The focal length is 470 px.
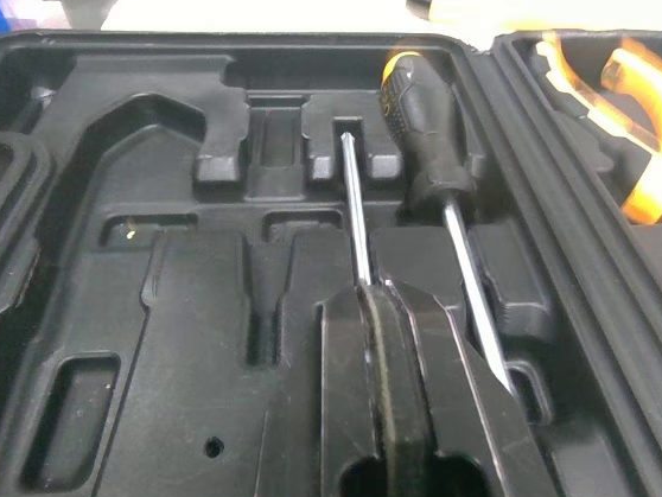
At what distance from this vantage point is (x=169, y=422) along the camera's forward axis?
9.3 cm

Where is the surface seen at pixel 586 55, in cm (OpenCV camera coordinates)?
(10.8, -8.2, 19.2)

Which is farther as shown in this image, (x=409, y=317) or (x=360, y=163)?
(x=360, y=163)

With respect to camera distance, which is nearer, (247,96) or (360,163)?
(360,163)

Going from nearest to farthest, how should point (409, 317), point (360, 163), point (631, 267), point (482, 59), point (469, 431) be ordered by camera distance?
point (469, 431), point (409, 317), point (631, 267), point (360, 163), point (482, 59)

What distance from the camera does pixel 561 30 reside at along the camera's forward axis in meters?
0.193

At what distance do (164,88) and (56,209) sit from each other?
0.215 ft

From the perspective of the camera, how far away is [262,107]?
188 mm

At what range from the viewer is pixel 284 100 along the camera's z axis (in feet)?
0.632

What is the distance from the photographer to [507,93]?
0.166 meters

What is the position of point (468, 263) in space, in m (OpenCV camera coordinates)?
(0.036, 0.004, 0.121)

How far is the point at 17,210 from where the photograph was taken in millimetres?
127

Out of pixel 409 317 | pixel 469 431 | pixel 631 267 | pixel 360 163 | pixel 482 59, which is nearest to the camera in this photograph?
pixel 469 431

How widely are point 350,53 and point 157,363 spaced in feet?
0.474

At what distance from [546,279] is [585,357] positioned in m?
0.023

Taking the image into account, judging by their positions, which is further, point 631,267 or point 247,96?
point 247,96

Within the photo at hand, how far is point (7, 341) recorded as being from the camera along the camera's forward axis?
0.358ft

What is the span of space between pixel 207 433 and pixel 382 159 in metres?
0.098

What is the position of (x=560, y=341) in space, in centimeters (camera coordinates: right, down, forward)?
(5.3, 2.1, 10.5)

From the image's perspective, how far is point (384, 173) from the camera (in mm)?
151

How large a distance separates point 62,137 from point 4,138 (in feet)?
0.052

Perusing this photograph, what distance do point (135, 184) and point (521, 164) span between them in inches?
4.89

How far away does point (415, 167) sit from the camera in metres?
0.147
